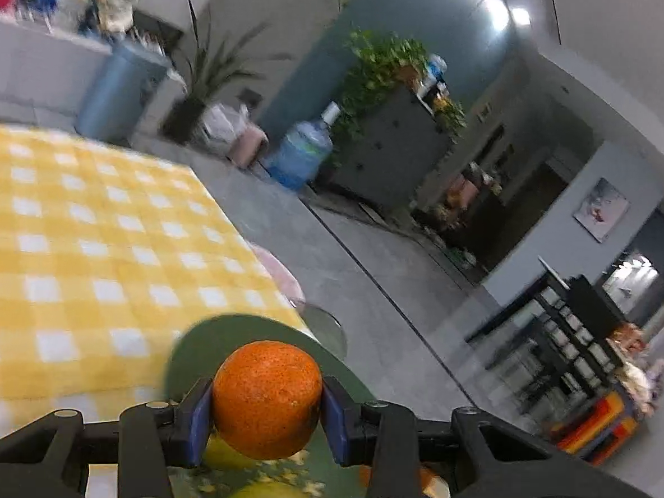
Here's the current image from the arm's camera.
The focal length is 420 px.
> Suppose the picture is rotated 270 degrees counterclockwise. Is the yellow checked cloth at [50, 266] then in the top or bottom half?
top
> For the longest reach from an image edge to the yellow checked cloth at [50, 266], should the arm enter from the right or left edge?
right
